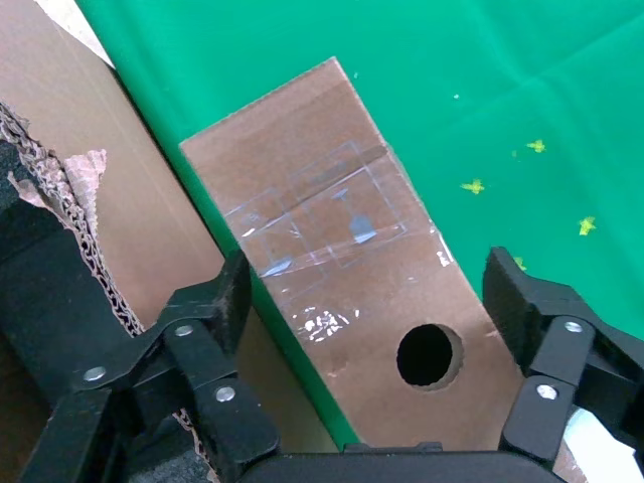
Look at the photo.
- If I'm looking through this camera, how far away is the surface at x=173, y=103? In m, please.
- 0.353 m, roughly.
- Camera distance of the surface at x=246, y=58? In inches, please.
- It's roughly 13.9 in from the lens.
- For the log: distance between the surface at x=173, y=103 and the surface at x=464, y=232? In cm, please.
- Somewhere around 26.2 cm.
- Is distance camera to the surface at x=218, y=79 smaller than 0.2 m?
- No
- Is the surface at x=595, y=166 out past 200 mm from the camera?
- Yes
